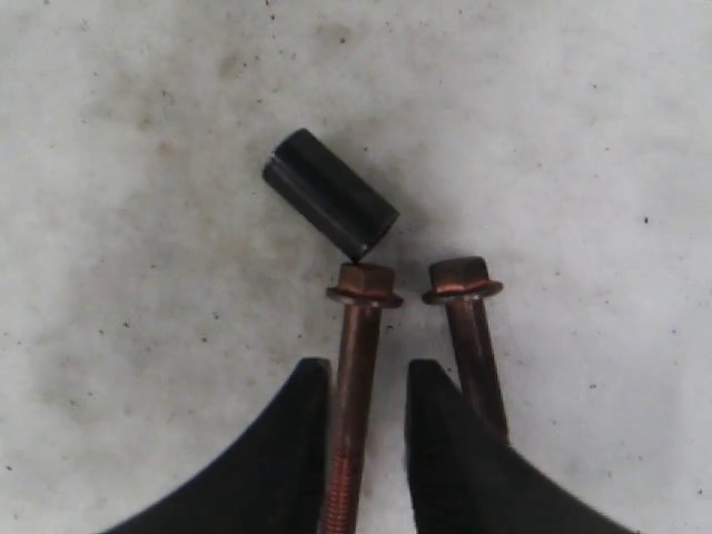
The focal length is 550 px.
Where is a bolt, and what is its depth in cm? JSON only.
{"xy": [364, 288], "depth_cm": 13.6}
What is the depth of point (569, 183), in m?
0.149
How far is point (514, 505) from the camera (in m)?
0.066
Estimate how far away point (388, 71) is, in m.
0.153
